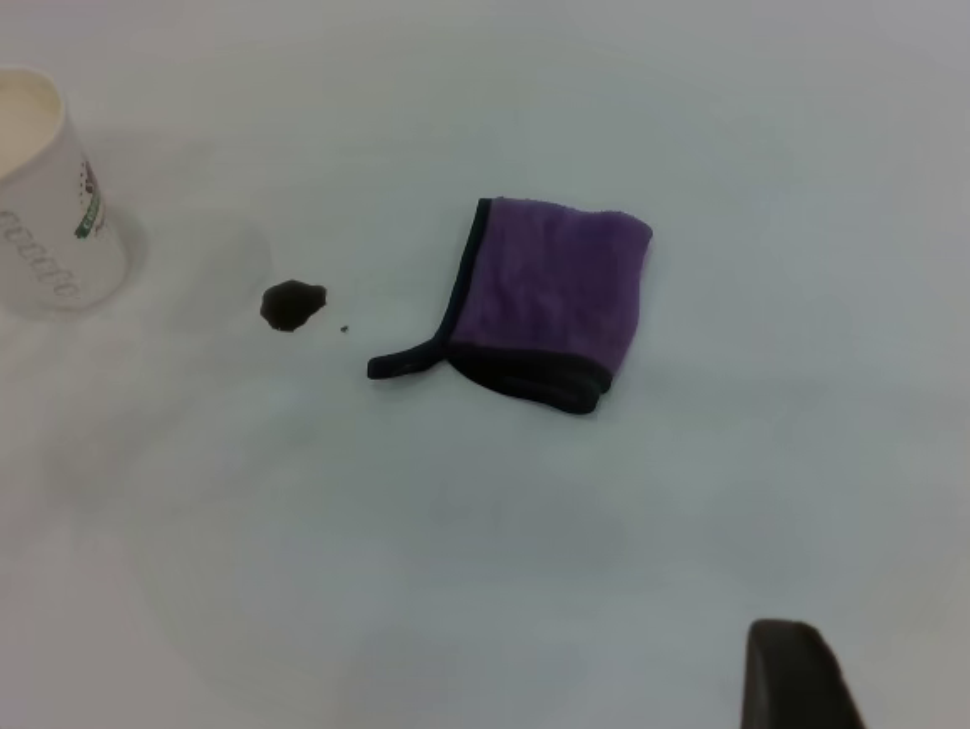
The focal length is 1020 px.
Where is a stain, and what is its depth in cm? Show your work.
Position in the image: (294, 304)
Endpoints: (267, 323), (311, 283)
Apparent size = √((311 − 267)² + (323 − 283)²) = 59 px
True size ≈ 3.6 cm
Depth = focal length × true size ÷ apparent size = 1020 × 3.6 ÷ 59 = 62.2 cm
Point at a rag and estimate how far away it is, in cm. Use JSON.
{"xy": [547, 301], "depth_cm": 57.9}
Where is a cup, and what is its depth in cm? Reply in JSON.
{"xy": [41, 212], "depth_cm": 54.9}
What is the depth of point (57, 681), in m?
0.504
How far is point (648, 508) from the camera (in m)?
0.528
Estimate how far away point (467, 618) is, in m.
0.505
